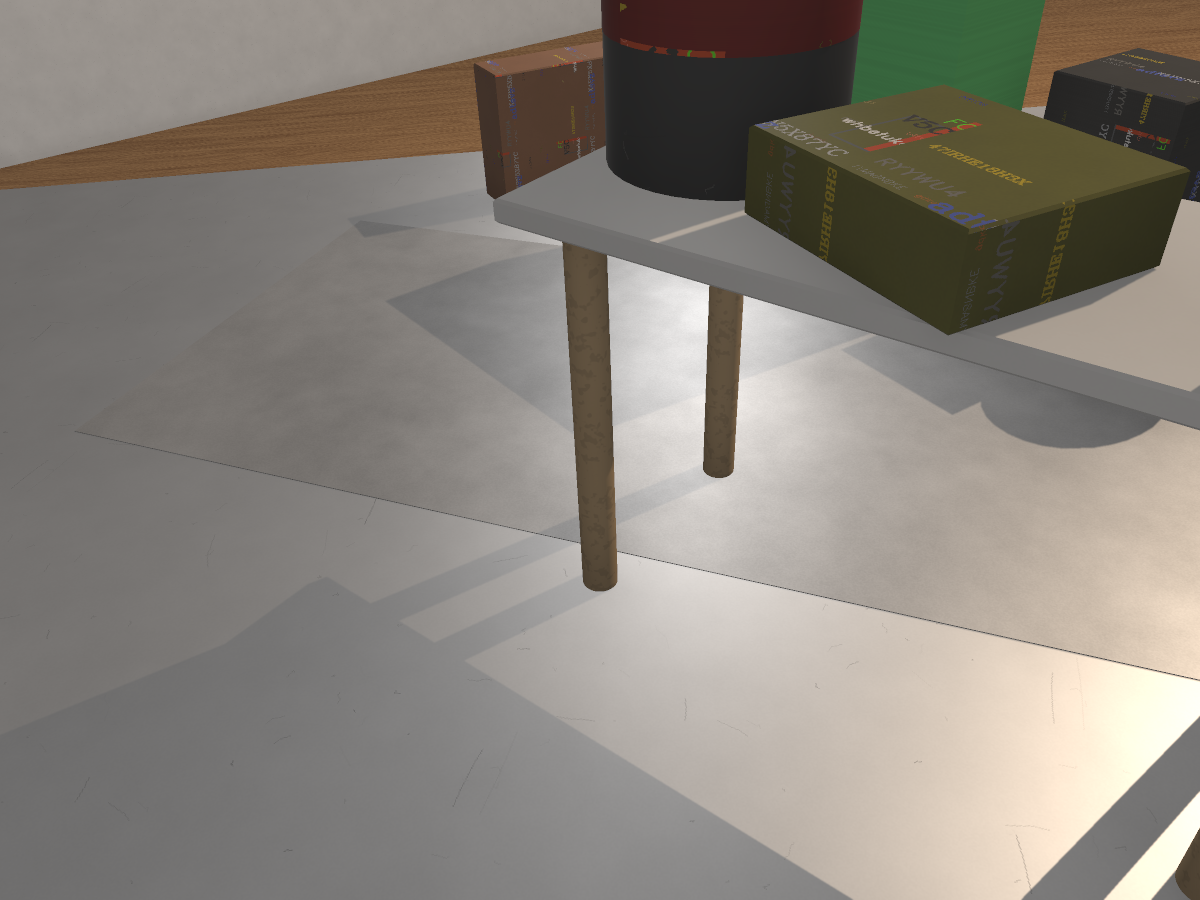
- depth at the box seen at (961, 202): 22 centimetres.
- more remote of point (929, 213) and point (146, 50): Point (146, 50).
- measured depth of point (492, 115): 64 centimetres.
